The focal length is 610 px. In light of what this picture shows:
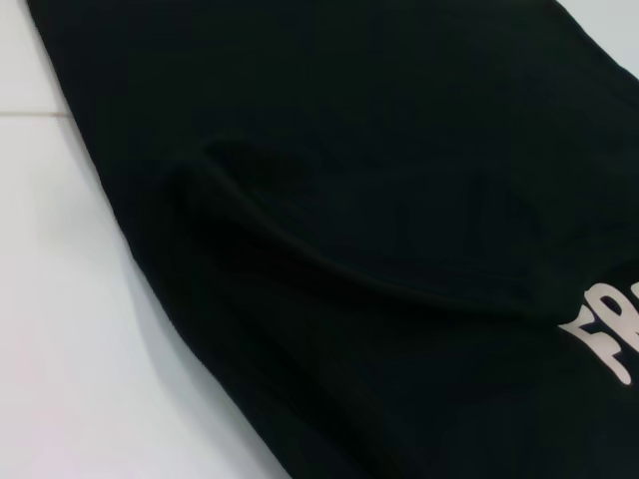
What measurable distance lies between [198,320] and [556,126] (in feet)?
1.081

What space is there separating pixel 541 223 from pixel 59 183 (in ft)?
0.847

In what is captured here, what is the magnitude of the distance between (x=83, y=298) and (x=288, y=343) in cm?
7.7

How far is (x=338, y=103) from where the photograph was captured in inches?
14.53

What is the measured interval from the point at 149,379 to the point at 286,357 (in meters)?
0.050

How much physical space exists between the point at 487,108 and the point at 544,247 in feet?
0.432

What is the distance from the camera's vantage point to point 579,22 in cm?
63.3

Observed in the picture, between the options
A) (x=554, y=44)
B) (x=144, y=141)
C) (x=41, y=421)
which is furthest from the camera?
(x=554, y=44)

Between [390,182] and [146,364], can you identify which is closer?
[146,364]

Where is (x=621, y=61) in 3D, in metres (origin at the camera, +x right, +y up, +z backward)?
(0.302, 0.178, -0.600)

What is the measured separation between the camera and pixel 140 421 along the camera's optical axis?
201 mm

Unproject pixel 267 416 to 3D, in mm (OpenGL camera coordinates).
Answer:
(-16, -61, -215)

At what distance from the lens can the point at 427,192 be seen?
33.8 centimetres

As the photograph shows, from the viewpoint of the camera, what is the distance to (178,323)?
0.749 ft

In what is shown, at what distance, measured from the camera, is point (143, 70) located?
0.322 metres

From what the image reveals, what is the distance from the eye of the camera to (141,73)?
0.320 meters

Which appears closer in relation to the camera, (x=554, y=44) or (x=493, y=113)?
(x=493, y=113)

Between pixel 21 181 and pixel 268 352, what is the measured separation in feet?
0.406

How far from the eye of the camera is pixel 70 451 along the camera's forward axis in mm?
188

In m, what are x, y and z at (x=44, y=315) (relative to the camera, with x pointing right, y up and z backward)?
(-0.094, -0.025, -0.215)

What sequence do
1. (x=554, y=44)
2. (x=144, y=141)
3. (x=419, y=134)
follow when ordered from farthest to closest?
(x=554, y=44)
(x=419, y=134)
(x=144, y=141)

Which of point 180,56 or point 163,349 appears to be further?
point 180,56

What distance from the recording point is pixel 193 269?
24.4 cm
